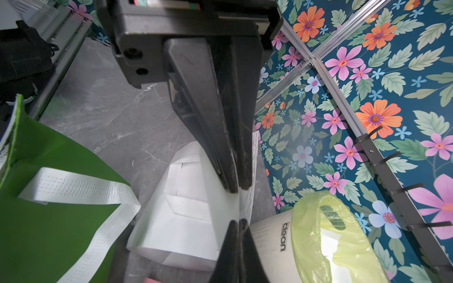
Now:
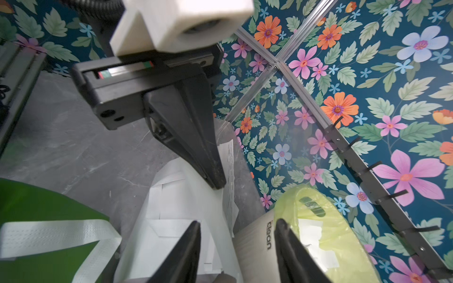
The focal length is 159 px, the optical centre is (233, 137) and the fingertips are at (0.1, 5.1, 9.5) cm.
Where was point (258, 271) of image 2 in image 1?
[267, 269]
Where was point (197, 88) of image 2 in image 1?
[248, 52]
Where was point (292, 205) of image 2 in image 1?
[315, 211]
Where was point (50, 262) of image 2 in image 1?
[76, 213]
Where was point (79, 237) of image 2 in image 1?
[104, 196]
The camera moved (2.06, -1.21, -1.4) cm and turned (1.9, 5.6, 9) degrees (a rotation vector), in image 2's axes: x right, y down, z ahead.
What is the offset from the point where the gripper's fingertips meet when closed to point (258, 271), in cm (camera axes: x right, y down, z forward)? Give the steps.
In image 1: (267, 269)
Lens distortion: small, but non-square pixels can throw off triangulation
Depth by eye ~ 28.1 cm
Right of the camera ~ 4.4 cm
Down from the camera ~ 22.1 cm
Offset = (right, down, depth) - fingertips = (4.4, 22.1, 28.1) - (0.1, 5.1, 9.5) = (4.3, 17.0, 18.6) cm
Is that point where the fingertips would close? no
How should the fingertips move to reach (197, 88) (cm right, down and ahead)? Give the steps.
In image 1: (248, 52)
Lens distortion: small, but non-square pixels can throw off triangulation
Depth by eye ~ 11.0 cm
Right of the camera ~ -2.5 cm
Down from the camera ~ -3.2 cm
Offset = (right, down, depth) - fingertips = (-2.5, -3.2, 11.0) - (0.1, 5.1, 9.5) = (-2.6, -8.3, 1.5) cm
Is that point where the fingertips would close? no
